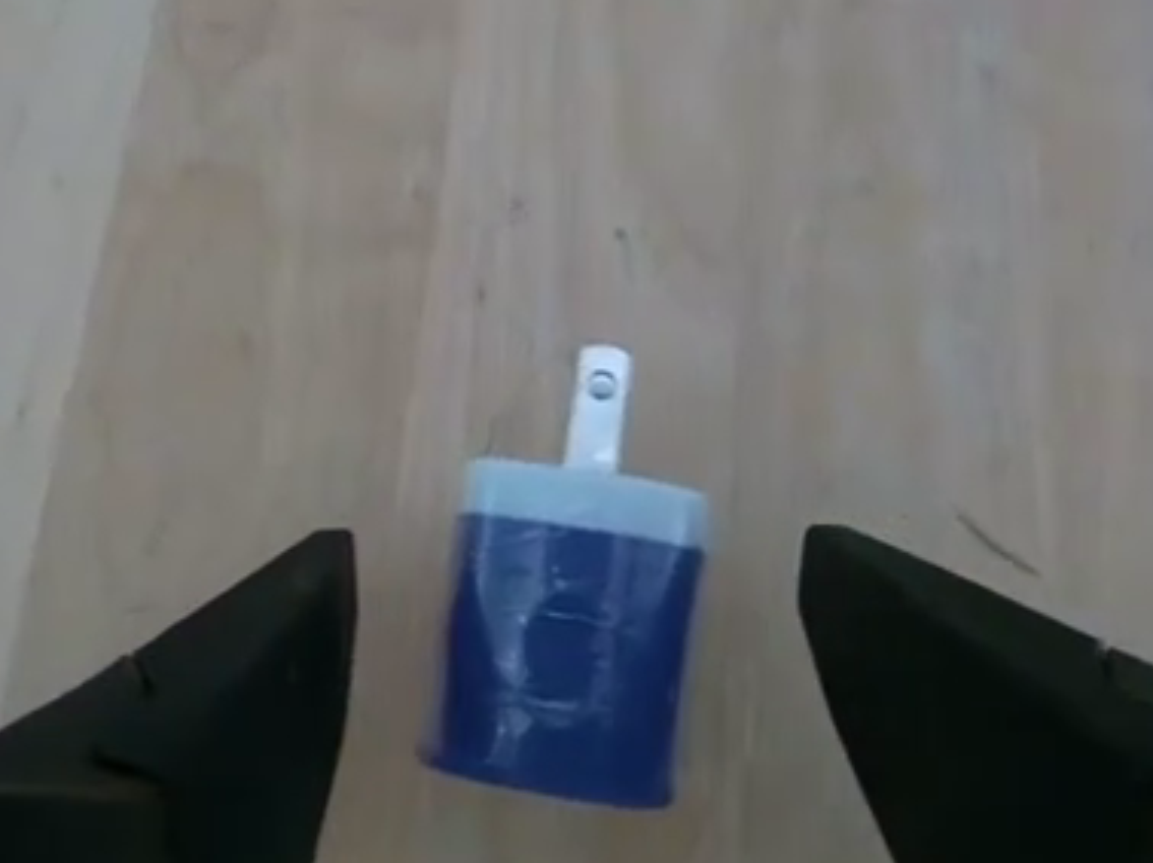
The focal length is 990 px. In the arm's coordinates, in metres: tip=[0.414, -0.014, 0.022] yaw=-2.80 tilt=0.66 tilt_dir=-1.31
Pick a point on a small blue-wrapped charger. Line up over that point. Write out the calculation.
Small blue-wrapped charger: at (581, 535)
Spot straight below the gripper: (575, 561)
Offset right in the image ≈ 0.000 m
Offset up in the image ≈ 0.002 m
Image right, in the arm's axes = (cos(yaw), sin(yaw)) = (cos(-2.80), sin(-2.80)) = (-0.942, -0.335)
Image up, in the arm's axes = (-sin(yaw), cos(yaw)) = (0.335, -0.942)
Move = offset right * image right + offset up * image up = 0.000 * (-0.942, -0.335) + 0.002 * (0.335, -0.942) = (0.001, -0.002) m
New position = tip + move = (0.414, -0.014) + (0.001, -0.002) = (0.415, -0.016) m
Distance to move = sqrt(0.001^2 + (-0.002)^2) = 0.002 m
Lined up before the move (within 0.02 m)? 0.002 < 0.02, so yes
